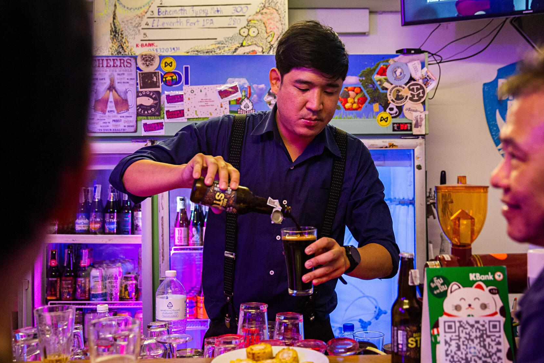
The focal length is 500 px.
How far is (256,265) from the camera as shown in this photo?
2.15m

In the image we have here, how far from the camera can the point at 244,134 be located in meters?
2.29

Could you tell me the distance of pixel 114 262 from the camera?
378cm

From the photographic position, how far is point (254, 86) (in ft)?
11.3

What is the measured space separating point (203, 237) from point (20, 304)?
131cm

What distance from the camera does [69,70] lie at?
0.46 metres

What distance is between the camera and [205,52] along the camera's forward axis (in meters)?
3.72

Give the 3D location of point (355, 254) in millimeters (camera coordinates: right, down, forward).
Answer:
(311, 272, 1858)

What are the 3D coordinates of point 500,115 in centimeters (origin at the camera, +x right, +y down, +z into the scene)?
(180, -52, 390)

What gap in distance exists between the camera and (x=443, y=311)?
1.31 metres

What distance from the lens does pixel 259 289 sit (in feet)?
6.99

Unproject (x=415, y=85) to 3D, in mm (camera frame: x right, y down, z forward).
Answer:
(945, -632, 3275)

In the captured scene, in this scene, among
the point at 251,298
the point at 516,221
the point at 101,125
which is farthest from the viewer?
the point at 101,125

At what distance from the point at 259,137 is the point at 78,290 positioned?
80.6 inches

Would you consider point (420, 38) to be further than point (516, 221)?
Yes

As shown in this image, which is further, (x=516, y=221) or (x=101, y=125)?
(x=101, y=125)

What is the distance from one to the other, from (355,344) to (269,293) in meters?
0.59

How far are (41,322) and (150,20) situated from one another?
2.83 metres

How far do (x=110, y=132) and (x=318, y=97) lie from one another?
1.93 meters

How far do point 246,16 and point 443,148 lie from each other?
1.81m

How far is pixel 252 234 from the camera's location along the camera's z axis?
2.18 m

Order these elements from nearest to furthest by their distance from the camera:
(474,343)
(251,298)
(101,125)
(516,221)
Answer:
(516,221) < (474,343) < (251,298) < (101,125)

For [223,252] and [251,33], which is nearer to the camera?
[223,252]
